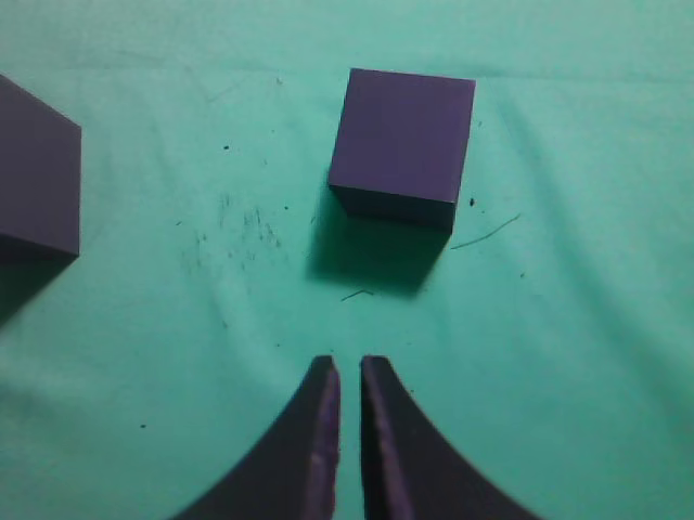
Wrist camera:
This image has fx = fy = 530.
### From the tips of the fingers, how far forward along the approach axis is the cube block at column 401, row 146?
It's 0.128 metres.

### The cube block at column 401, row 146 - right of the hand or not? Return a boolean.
true

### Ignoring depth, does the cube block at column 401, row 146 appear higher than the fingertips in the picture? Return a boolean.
True.

